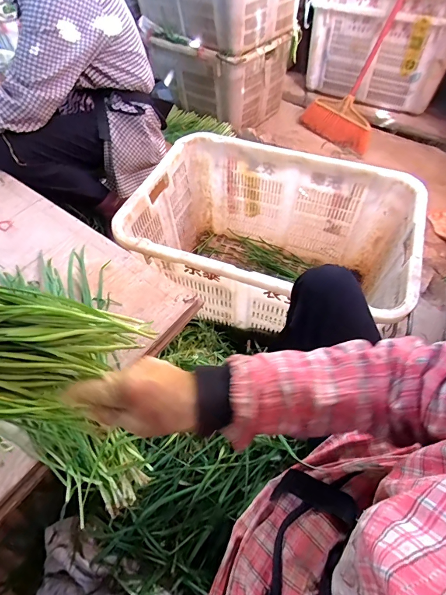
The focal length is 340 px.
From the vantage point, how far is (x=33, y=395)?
0.33m

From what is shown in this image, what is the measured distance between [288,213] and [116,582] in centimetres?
96.3

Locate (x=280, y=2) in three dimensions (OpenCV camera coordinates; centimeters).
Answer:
(21.2, -107.9, 124.0)

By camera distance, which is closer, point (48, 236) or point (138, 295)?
point (138, 295)

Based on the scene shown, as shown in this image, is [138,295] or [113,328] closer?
[113,328]

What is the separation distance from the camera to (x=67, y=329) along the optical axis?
0.34 meters

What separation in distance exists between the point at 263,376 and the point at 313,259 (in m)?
0.88

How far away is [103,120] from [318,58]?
1147 mm

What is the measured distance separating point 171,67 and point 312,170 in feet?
3.19

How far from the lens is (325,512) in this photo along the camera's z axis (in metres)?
0.35

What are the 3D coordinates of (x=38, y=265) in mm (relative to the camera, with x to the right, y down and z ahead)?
(-355, -61, 651)

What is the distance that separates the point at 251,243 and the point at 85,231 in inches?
23.77

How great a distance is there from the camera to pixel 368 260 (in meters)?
1.05

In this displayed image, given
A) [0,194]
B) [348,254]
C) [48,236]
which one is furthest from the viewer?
[348,254]

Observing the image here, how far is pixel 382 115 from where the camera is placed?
1.54 metres

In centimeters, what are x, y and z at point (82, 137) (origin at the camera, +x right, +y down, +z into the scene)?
(-37.6, -42.9, 90.7)

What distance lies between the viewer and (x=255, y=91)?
1424 mm

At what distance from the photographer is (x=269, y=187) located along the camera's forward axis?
1009 mm

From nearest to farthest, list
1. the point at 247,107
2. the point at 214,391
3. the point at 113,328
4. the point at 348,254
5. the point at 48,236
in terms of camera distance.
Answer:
the point at 214,391 < the point at 113,328 < the point at 48,236 < the point at 348,254 < the point at 247,107

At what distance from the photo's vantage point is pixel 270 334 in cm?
86.0

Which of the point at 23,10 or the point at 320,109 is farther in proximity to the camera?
the point at 320,109

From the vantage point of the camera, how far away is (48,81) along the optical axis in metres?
0.78

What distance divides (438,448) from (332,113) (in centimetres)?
156.2
